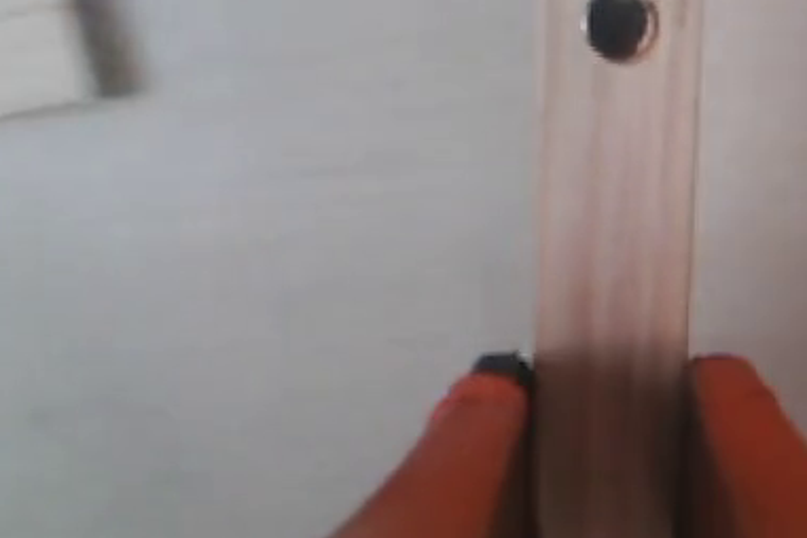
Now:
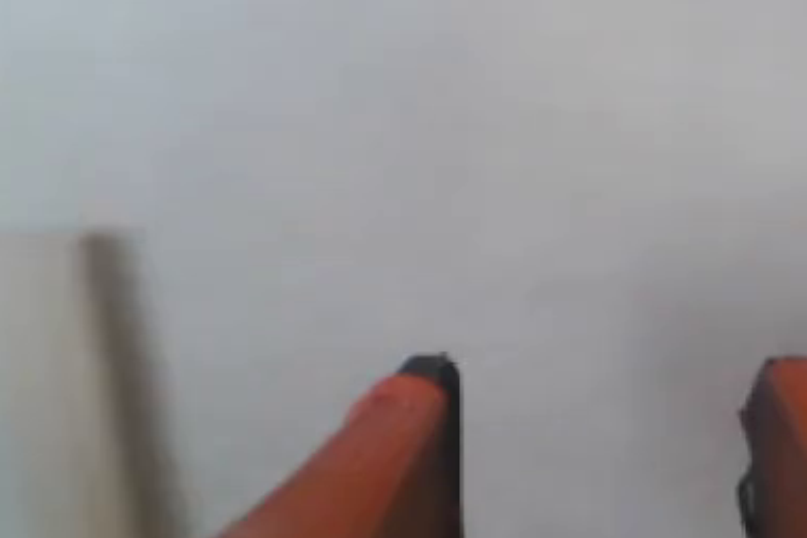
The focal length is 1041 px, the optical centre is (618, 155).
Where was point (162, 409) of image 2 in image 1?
out of view
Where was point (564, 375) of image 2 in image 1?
[2, 512]
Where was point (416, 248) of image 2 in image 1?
out of view
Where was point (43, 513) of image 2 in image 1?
out of view
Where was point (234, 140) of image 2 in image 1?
out of view
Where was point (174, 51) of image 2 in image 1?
out of view
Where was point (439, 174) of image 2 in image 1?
out of view
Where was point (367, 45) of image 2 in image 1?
out of view
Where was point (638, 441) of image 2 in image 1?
out of view
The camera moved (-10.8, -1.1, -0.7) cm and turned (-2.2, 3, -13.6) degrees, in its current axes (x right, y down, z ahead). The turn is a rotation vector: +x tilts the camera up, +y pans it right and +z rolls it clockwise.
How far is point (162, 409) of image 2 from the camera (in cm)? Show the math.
Same point in image 1: out of view, so can't triangulate
Depth ~ 17.4 cm
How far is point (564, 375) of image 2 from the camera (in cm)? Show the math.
Same point in image 1: (2, 512)
Lens distortion: small
With the camera's turn undone = (2, 512) rotated by (2.2, -3, 13.6) degrees = (-132, 316)
Disparity in x = -132 - 564 = -696 px
Pixels from centre = -132 - 618 = -750 px
Depth = (focal length * move right - pixels from centre * move ahead) / disparity = (1041 * (-10.8) - (-750) * (-0.7)) / (-696) = (-11242.8 - 525) / (-696) = -11767.8 / (-696) = 16.9 cm
